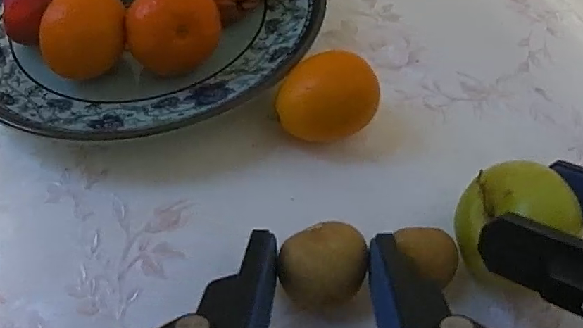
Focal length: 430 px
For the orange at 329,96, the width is 38 millimetres.
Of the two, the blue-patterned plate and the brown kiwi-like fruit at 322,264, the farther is the blue-patterned plate.
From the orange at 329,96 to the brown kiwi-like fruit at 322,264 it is 58 millimetres.
